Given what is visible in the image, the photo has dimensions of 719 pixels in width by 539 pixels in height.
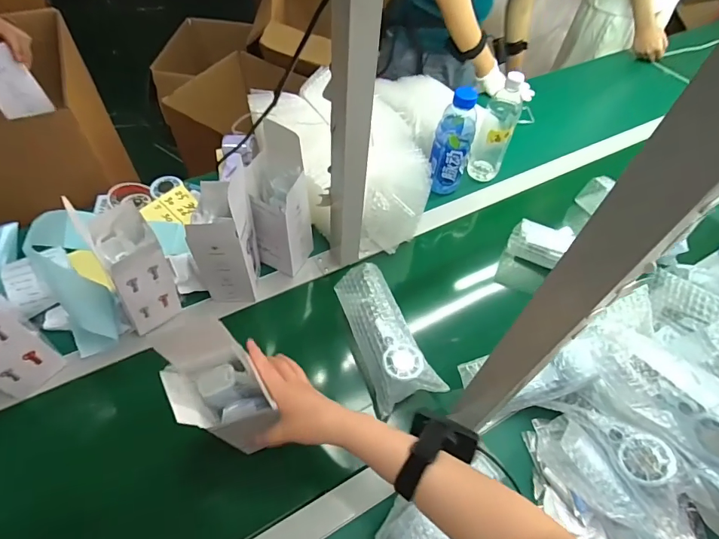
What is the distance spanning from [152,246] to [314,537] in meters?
0.413

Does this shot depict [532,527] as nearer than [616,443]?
Yes

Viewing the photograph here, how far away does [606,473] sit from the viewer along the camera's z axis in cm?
50.4

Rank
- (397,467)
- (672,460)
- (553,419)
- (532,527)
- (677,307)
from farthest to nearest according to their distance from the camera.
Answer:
(677,307)
(553,419)
(672,460)
(397,467)
(532,527)

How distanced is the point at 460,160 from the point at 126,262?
0.588m

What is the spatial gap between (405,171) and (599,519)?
556 millimetres

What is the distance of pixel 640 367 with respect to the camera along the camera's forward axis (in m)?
0.536

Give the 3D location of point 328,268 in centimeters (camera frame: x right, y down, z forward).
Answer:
(-5.5, -0.2, 74.0)

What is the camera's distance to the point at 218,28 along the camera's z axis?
1.961 m

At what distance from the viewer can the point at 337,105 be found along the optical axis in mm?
503

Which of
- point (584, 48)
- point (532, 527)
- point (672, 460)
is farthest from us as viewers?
point (584, 48)

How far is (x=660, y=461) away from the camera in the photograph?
0.480 meters

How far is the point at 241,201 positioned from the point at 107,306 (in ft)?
0.835

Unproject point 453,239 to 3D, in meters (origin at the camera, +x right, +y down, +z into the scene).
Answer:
(0.227, -0.072, 1.016)

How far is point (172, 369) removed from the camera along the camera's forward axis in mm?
435

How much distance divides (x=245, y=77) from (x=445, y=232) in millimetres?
1000

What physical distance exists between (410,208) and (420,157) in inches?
4.18

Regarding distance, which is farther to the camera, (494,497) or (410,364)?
(410,364)

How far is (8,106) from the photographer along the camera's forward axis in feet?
2.239

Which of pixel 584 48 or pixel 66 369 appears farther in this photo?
pixel 584 48

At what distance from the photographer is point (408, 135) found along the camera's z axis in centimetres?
78.1

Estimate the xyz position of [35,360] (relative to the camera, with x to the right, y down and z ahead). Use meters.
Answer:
(-0.432, 0.122, 0.560)

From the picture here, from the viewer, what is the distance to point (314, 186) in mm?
683
